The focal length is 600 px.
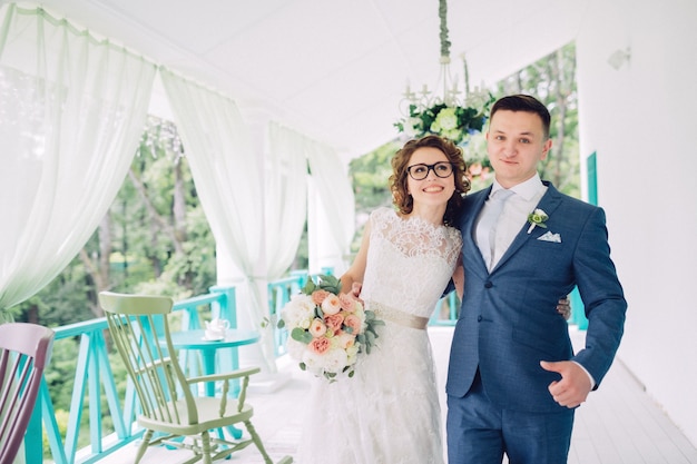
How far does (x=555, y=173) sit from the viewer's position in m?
14.8

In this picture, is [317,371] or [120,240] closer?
[317,371]

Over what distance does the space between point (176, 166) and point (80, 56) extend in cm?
1157

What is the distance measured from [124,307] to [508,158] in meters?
1.77

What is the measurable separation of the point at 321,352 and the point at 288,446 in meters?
2.21

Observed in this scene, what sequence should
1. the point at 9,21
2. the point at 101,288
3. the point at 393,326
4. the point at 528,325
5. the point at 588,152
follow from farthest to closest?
the point at 101,288, the point at 588,152, the point at 9,21, the point at 393,326, the point at 528,325

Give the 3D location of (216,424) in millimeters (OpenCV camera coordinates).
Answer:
(-618, 902, 2826)

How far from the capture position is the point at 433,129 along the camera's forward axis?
3.91 m

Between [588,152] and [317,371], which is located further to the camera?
[588,152]

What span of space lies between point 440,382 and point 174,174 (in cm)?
1088

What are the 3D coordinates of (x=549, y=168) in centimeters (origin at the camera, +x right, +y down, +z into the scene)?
(493, -156, 1480)

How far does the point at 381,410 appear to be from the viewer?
2.04 m

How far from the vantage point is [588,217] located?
170 centimetres

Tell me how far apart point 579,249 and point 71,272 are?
13279 mm

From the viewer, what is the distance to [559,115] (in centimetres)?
1486

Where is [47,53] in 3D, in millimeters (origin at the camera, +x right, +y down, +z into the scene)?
(-1624, -961, 3256)

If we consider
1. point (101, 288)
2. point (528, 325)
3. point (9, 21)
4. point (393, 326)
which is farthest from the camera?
point (101, 288)

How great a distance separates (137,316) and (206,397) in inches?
31.0

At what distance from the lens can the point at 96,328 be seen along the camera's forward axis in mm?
3477

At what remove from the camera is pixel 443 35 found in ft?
13.5

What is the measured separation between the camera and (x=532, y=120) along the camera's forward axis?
1.78 metres

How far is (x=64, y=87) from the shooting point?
10.6 feet
